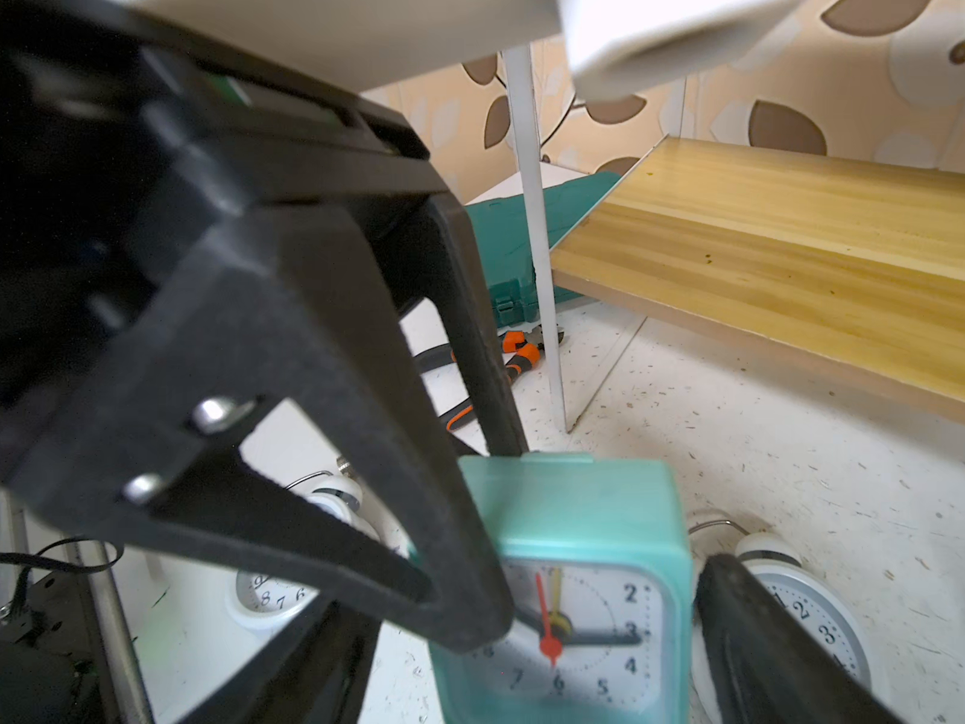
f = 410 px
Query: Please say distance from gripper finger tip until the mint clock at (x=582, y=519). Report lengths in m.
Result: 0.022
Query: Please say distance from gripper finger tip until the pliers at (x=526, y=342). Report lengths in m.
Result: 0.327
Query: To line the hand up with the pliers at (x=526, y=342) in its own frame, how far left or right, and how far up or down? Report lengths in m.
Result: left: 0.011, down: 0.088
